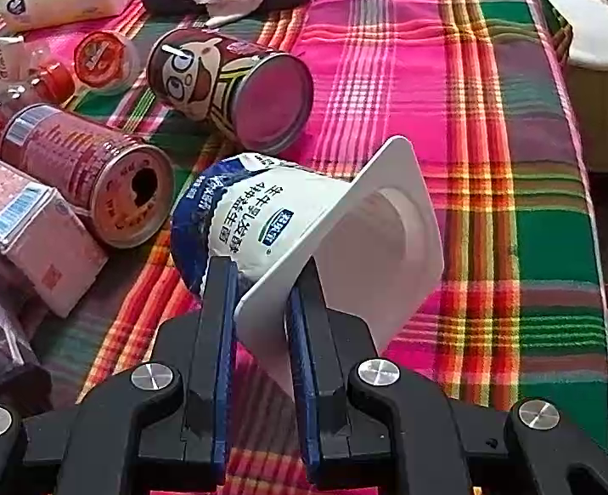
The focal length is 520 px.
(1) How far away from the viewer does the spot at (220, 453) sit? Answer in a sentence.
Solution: The spot at (220, 453) appears at a camera distance of 2.8in.
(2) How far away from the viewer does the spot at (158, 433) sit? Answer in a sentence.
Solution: The spot at (158, 433) appears at a camera distance of 2.9in.
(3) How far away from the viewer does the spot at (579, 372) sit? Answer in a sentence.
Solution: The spot at (579, 372) appears at a camera distance of 6.4in.
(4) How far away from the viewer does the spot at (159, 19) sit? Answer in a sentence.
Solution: The spot at (159, 19) appears at a camera distance of 15.1in.
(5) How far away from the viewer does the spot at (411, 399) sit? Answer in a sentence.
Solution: The spot at (411, 399) appears at a camera distance of 3.1in.
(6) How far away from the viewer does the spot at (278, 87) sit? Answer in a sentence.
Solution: The spot at (278, 87) appears at a camera distance of 9.2in.
